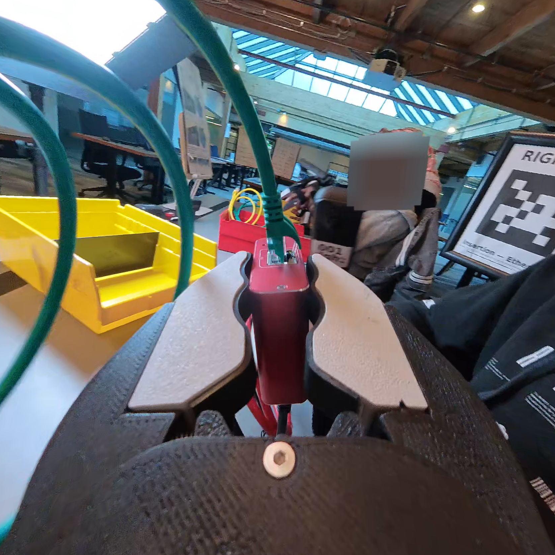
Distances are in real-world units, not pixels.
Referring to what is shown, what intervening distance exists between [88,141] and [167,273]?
3.443 m

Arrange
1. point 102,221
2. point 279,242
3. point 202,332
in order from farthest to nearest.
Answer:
point 102,221 > point 279,242 > point 202,332

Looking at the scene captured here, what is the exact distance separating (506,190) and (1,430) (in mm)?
897

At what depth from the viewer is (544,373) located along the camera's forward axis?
0.831ft

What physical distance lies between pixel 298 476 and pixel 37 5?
2.515 feet

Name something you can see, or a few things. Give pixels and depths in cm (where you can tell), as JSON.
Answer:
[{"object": "framed marker sign", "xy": [532, 212], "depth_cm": 56.5}, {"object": "yellow bin", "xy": [117, 267], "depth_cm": 48.4}, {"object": "green ethernet cord", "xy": [272, 212]}, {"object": "seated person", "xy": [392, 240], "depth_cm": 102.0}, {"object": "red switch", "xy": [278, 337], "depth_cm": 11.1}]

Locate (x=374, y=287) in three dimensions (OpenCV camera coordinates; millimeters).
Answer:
(378, 34, 1042)

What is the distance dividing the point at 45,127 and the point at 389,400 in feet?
0.404

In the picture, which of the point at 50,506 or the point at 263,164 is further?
the point at 263,164

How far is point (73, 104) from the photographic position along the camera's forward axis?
186.77 inches

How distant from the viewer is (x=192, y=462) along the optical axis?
0.163 ft

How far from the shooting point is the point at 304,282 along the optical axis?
0.106m

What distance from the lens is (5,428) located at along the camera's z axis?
0.741 feet

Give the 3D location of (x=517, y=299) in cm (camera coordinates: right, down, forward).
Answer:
(29.2, 2.6, 32.3)

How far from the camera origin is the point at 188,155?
1.046 meters

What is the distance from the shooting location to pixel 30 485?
5.1cm

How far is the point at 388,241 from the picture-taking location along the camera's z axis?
40.42 inches

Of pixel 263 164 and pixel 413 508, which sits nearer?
pixel 413 508
